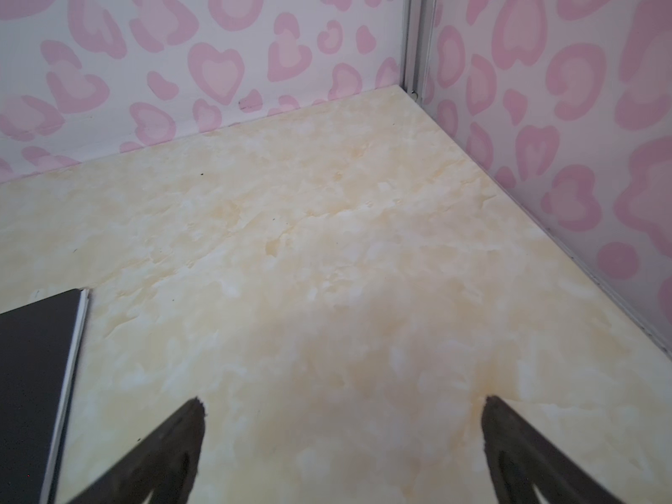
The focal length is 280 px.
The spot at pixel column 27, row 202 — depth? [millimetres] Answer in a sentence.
The camera sees the spot at pixel column 27, row 202 at a depth of 357 mm.
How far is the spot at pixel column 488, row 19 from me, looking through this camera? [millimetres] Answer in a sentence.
Relative to the camera, the spot at pixel column 488, row 19 sits at a depth of 322 mm.
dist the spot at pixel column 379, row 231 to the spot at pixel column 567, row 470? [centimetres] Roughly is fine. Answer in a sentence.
The distance of the spot at pixel column 379, row 231 from the spot at pixel column 567, row 470 is about 22 cm.
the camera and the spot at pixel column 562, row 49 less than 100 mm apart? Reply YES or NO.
NO
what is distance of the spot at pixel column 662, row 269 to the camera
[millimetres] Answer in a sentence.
Seen from the camera, the spot at pixel column 662, row 269 lies at a depth of 228 mm.
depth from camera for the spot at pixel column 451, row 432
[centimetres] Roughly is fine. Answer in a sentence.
From the viewpoint of this photo, the spot at pixel column 451, row 432 is 17 cm away.
